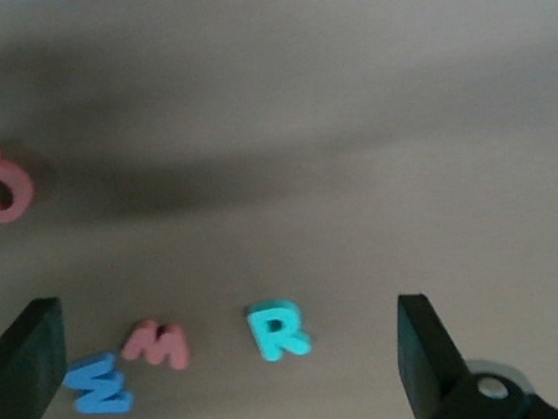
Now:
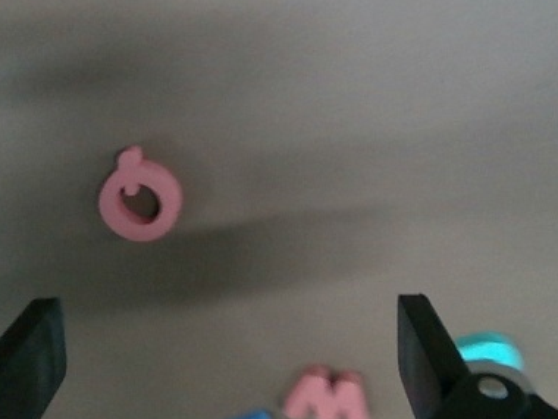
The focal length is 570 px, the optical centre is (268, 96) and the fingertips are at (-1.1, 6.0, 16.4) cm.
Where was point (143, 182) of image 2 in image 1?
out of view
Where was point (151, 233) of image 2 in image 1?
[9, 216]
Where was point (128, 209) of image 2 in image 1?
out of view
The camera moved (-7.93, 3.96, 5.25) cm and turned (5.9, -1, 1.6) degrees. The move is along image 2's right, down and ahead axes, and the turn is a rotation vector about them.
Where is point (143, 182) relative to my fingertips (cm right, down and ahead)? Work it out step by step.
Match in image 1: out of view, so can't triangulate
Depth ≈ 22.8 cm
Right of the camera = (x - centre x) * depth / focal length = (143 - 268) * 22.8 / 570 = -5.0 cm
Down from the camera = (y - centre y) * depth / focal length = (182 - 96) * 22.8 / 570 = 3.4 cm
Offset = (right, down, depth) - fingertips = (-5.0, 3.4, 22.8) - (-1.1, 6.0, 16.4) = (-3.9, -2.6, 6.4) cm
Would closing now pinch that exact spot? no
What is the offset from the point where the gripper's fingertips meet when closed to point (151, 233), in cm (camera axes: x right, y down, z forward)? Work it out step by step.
Match in image 1: (9, 216)
Lens distortion: small
Corrected for the turn = (9, 216) rotated by (-5.9, 1, -1.6) degrees = (18, 285)
Shift in x = 18 - 151 = -133 px
Pixels from centre = 18 - 268 = -250 px
Depth = (focal length * move right - pixels from centre * move ahead) / shift = (570 * (-7.93) - (-250) * 5.25) / (-133) = (-4520.1 - (-1312.5)) / (-133) = -3207.6 / (-133) = 24.1 cm
Right of the camera = (x - centre x) * depth / focal length = (151 - 268) * 24.1 / 570 = -4.9 cm
Down from the camera = (y - centre y) * depth / focal length = (233 - 96) * 24.1 / 570 = 5.8 cm
Offset = (right, down, depth) - fingertips = (-4.9, 5.8, 24.1) - (-1.1, 6.0, 16.4) = (-3.8, -0.2, 7.7) cm
Would closing now pinch that exact spot? no
